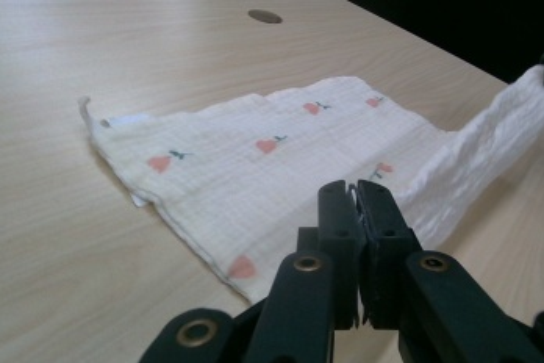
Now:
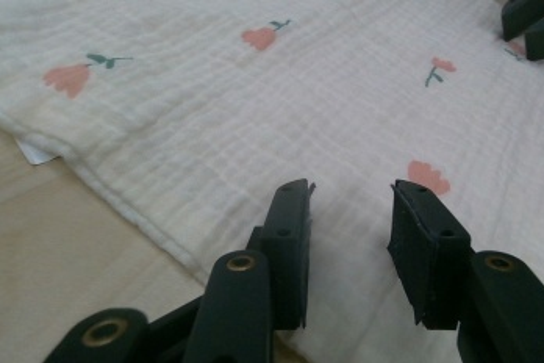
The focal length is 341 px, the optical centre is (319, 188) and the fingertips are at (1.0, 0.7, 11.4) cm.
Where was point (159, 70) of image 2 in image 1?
[206, 161]
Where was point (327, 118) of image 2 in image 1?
[299, 195]
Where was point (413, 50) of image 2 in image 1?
[366, 158]
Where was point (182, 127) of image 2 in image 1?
[215, 193]
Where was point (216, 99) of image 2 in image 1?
[236, 179]
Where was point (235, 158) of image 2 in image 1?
[241, 212]
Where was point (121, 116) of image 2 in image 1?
[184, 184]
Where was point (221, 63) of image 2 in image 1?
[241, 159]
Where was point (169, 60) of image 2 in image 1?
[212, 156]
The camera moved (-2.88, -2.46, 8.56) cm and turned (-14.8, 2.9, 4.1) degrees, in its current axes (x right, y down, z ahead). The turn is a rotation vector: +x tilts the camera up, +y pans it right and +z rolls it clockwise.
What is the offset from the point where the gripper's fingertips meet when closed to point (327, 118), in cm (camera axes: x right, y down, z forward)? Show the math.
In image 1: (299, 195)
Lens distortion: small
Without the rotation = (299, 195) rotated by (14.8, -2.9, -4.1) degrees = (278, 107)
Parallax in x = 278 - 327 = -49 px
Pixels from centre = 278 - 319 = -41 px
Depth = (focal length · move right - pixels from centre · move ahead) / parallax = (341 · (-2.88) - (-41) · 8.56) / (-49) = (-982.08 - (-350.96)) / (-49) = -631.12 / (-49) = 12.9 cm
Right of the camera = (x - centre x) · depth / focal length = (327 - 319) · 12.9 / 341 = 0.3 cm
Down from the camera = (y - centre y) · depth / focal length = (118 - 188) · 12.9 / 341 = -2.6 cm
From the fingertips = (right, down, depth) - fingertips = (0.3, -2.6, 12.9) - (1.0, 0.7, 11.4) = (-0.7, -3.3, 1.5) cm
If I closed now, would that point be between the fingertips? no
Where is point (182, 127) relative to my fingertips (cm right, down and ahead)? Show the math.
In image 1: (215, 193)
Lens distortion: small
Without the rotation = (215, 193) rotated by (14.8, -2.9, -4.1) degrees = (190, 111)
Parallax in y = 111 - 127 = -16 px
Pixels from centre = 111 - 188 = -77 px
Depth = (focal length · move down - pixels from centre · move ahead) / parallax = (341 · (-2.46) - (-77) · 8.56) / (-16) = (-838.86 - (-659.12)) / (-16) = -179.74 / (-16) = 11.2 cm
Right of the camera = (x - centre x) · depth / focal length = (182 - 319) · 11.2 / 341 = -4.5 cm
Down from the camera = (y - centre y) · depth / focal length = (127 - 188) · 11.2 / 341 = -2.0 cm
From the fingertips = (right, down, depth) - fingertips = (-4.5, -2.0, 11.2) - (1.0, 0.7, 11.4) = (-5.5, -2.7, -0.2) cm
If I closed now, would that point be between the fingertips? no
